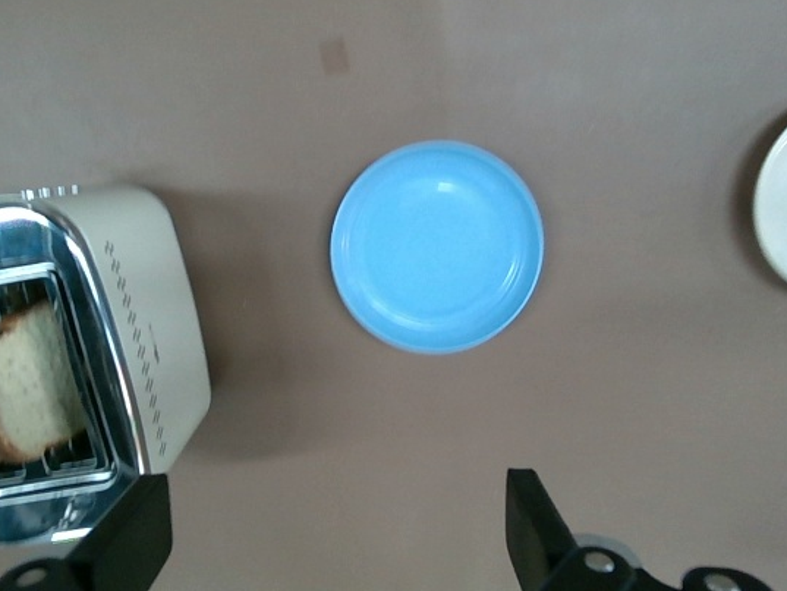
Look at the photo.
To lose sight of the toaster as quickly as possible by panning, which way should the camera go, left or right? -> right
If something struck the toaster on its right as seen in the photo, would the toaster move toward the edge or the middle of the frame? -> the edge
